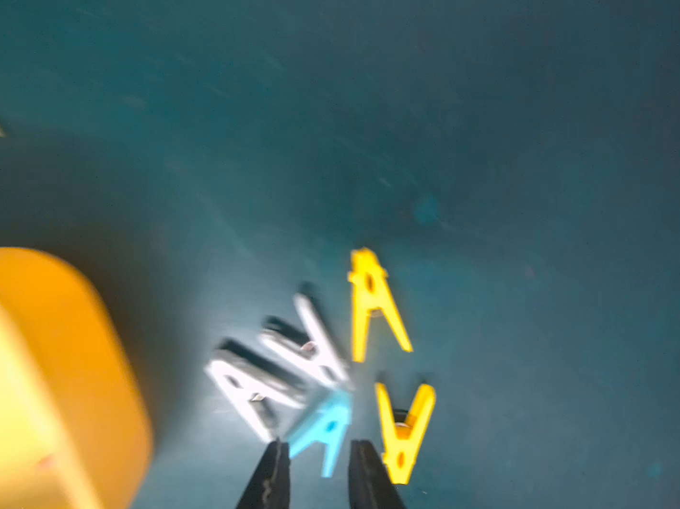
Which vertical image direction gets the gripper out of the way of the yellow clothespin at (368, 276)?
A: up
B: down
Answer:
B
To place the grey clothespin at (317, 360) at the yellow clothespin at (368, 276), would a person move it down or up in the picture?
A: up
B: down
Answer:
A
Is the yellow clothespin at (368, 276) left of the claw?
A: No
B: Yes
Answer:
A
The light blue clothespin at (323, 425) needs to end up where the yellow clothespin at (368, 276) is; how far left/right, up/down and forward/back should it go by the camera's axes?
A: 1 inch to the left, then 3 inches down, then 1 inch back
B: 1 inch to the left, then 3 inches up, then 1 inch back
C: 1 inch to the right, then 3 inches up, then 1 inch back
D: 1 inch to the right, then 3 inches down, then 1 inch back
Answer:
C
